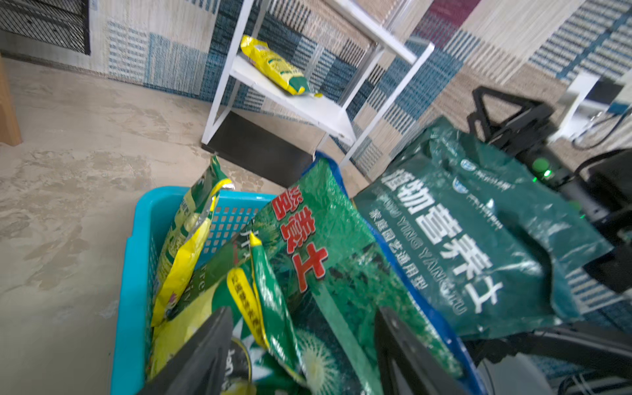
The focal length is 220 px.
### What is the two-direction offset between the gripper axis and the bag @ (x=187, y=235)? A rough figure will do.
Left by 0.10m; down by 0.03m.

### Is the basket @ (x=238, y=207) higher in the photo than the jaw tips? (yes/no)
Yes.

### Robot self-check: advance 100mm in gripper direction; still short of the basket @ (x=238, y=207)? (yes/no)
Yes.

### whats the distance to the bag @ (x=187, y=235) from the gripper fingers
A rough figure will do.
~0.14m.

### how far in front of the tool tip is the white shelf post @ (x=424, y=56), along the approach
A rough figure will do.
~0.37m.

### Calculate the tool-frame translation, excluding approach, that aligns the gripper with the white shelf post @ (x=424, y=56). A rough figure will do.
Right by 0.20m; up by 0.11m.

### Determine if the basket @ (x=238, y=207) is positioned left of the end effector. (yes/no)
Yes.

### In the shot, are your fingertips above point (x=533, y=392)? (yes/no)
Yes.

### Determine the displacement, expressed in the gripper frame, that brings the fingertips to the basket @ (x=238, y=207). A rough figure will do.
Left by 0.09m; down by 0.06m; forward by 0.19m.

